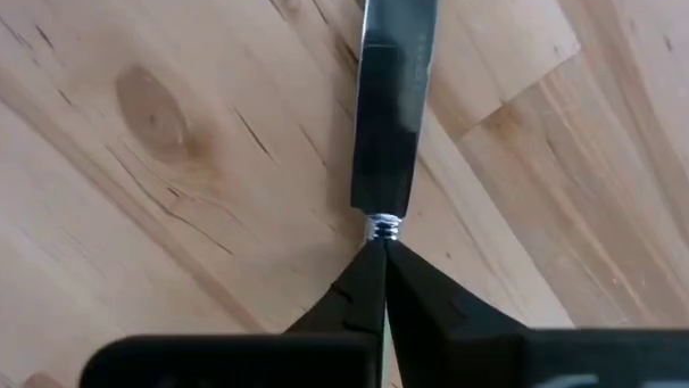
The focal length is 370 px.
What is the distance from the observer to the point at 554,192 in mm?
116

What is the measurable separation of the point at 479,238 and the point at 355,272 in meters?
0.06

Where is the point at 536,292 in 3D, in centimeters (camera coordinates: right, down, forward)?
(6.7, 3.5, 12.7)

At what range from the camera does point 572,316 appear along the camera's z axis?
5.12 inches

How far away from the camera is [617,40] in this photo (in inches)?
4.02

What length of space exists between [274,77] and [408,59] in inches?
1.50

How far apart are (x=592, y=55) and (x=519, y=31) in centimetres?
2.3

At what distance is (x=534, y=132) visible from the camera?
110 millimetres

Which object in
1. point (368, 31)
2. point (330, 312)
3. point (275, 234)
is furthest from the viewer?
point (275, 234)

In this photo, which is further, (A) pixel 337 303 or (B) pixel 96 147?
(B) pixel 96 147

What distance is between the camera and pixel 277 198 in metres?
0.12

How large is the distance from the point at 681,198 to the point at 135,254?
0.587 feet

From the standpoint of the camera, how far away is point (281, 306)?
0.13 m

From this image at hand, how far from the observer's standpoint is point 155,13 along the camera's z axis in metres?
0.10

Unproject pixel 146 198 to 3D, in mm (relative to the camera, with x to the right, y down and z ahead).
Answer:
(-62, 1, 116)

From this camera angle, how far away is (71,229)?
0.12 meters

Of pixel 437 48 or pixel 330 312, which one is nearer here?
pixel 330 312

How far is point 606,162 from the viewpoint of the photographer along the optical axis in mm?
113

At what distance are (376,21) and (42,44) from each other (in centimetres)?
9.3

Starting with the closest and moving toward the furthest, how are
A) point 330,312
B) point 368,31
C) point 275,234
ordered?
1. point 330,312
2. point 368,31
3. point 275,234

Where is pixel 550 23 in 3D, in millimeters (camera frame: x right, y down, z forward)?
(58, -48, 101)

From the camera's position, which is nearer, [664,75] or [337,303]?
[337,303]

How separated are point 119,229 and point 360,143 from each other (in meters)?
0.08
